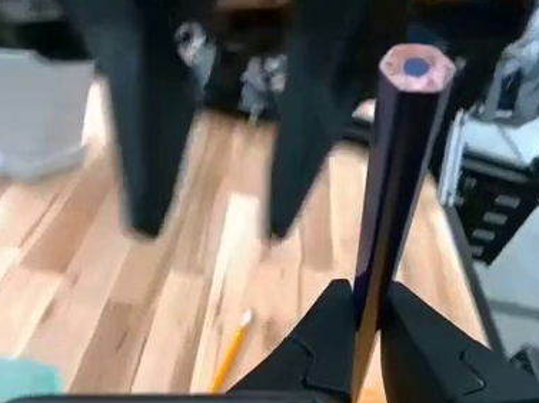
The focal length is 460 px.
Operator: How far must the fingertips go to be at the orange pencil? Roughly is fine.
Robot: ~361 millimeters.
